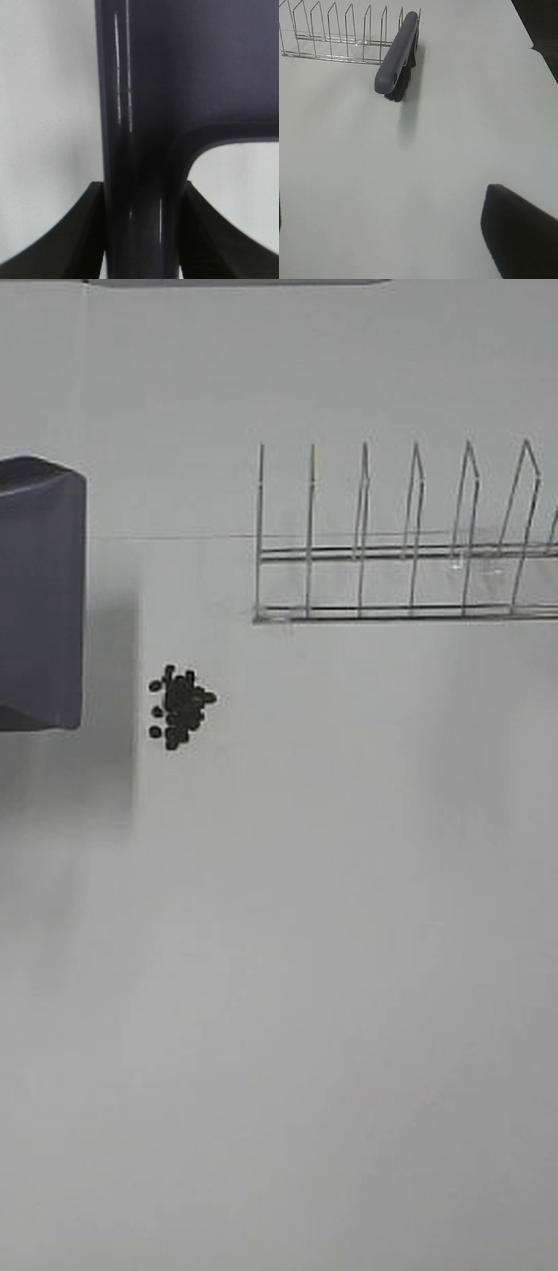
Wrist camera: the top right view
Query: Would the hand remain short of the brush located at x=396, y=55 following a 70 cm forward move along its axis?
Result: no
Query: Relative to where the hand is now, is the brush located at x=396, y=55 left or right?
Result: right
